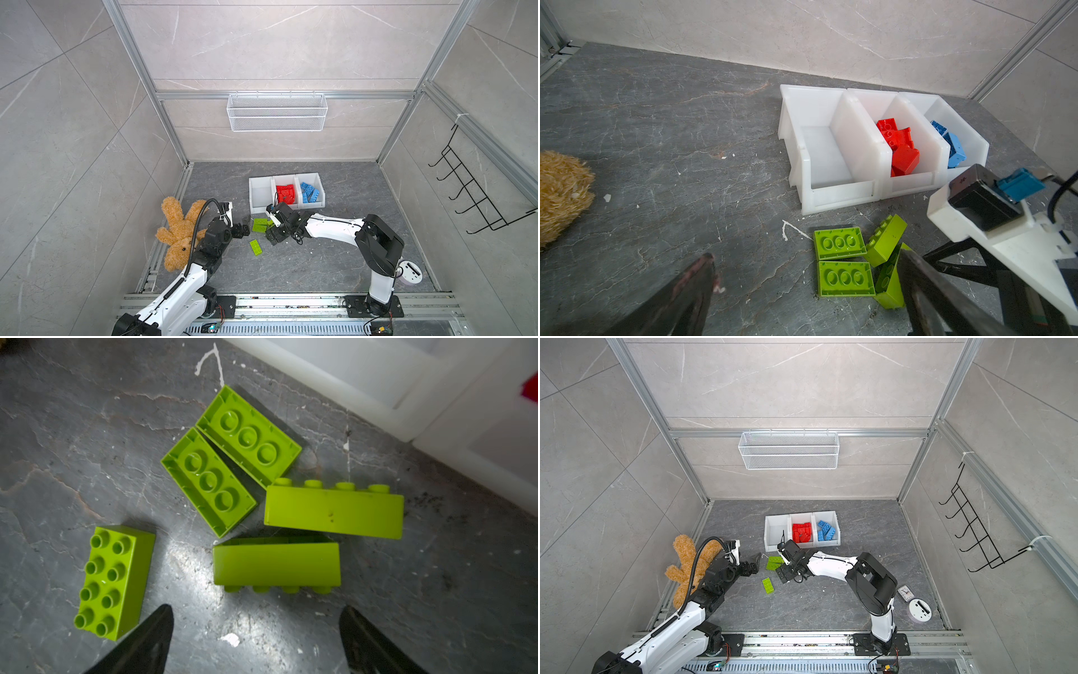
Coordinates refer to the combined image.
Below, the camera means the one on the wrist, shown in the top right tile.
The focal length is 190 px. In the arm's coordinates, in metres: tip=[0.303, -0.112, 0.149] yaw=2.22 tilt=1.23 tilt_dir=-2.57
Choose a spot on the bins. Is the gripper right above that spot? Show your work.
Bins: at (841, 193)
Spot straight below the gripper: (778, 308)
Gap right in the image ≈ 0.067 m
Gap up in the image ≈ 0.110 m
Image right, in the arm's axes = (cos(yaw), sin(yaw)) = (cos(2.22), sin(2.22)) = (-0.605, 0.797)
Image up, in the arm's axes = (-sin(yaw), cos(yaw)) = (-0.797, -0.605)
Move = gap right · image right + gap up · image up = 0.067 · (-0.605, 0.797) + 0.110 · (-0.797, -0.605) = (-0.128, -0.013) m
New position = tip + move = (0.303, -0.112) + (-0.128, -0.013) = (0.175, -0.125) m
Length of the move = √((-0.128)² + (-0.013)²) = 0.129 m
Lined up (within 0.02 m)? 0.129 ≥ 0.02, so no
